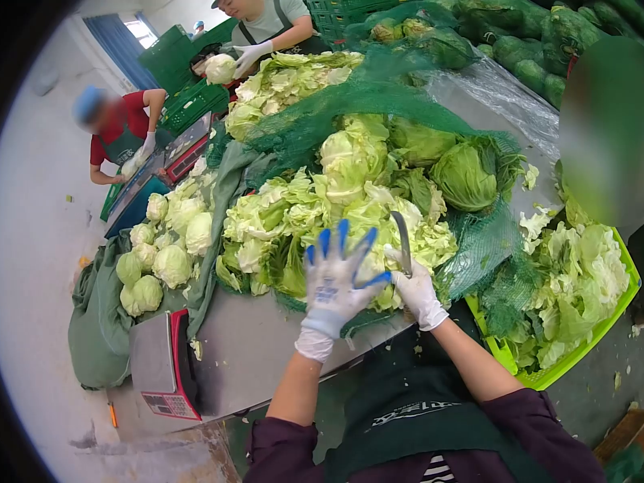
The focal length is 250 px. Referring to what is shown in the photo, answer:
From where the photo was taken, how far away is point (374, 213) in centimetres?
52.3

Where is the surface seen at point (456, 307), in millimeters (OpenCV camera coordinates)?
(325, 162, 522)

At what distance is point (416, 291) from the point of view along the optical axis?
37.2 cm

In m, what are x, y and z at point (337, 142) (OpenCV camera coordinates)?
(0.028, -0.213, 0.503)

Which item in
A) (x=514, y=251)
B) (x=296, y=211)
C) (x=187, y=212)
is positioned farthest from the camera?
(x=187, y=212)

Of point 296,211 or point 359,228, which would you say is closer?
point 359,228

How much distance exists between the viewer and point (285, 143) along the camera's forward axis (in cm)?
65.1

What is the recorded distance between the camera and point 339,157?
49.8 centimetres

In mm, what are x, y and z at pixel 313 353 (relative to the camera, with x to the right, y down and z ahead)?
(-16, 157, 323)

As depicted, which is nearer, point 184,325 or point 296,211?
point 296,211

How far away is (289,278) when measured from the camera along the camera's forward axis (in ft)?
1.582

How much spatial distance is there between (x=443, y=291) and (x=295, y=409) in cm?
34.8

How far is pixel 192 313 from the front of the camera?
631 millimetres

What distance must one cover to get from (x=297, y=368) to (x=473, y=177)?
1.448ft

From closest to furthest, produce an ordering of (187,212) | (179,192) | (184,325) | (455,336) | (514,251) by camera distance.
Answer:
1. (455,336)
2. (514,251)
3. (184,325)
4. (187,212)
5. (179,192)

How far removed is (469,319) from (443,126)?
447 millimetres

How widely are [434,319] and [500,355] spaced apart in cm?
27.0

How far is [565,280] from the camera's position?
33.6 cm

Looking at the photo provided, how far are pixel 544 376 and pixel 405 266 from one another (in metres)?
0.505

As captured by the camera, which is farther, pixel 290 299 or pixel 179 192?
pixel 179 192

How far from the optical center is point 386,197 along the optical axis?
1.608ft

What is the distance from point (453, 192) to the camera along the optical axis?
427mm

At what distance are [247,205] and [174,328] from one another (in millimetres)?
406
